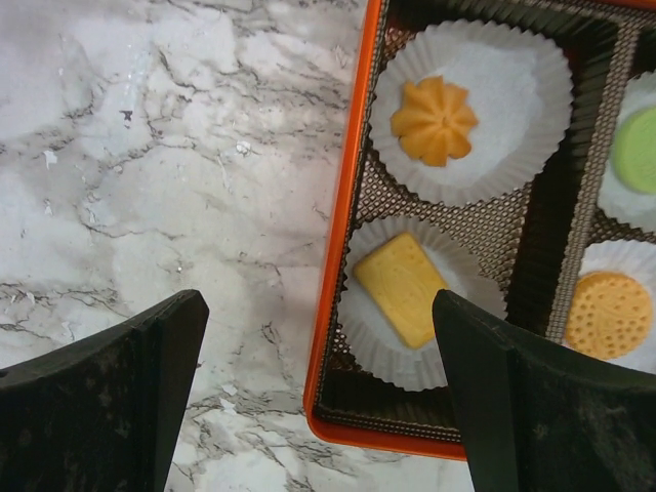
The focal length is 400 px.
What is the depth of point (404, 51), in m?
0.19
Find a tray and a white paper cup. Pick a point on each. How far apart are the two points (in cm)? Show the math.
Tray: at (529, 235), depth ≈ 20.2 cm
White paper cup: at (516, 76), depth ≈ 19.4 cm
Offset in the image plane ≈ 7.8 cm
Depth offset = 20.2 − 19.4 = 0.8 cm
Total distance = √(offset in the image plane² + depth offset²) = √(7.8² + 0.8²) = 7.8 cm
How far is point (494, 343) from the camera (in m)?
0.09
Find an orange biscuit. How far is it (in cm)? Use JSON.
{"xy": [611, 313], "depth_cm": 20.9}
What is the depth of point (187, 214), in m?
0.21
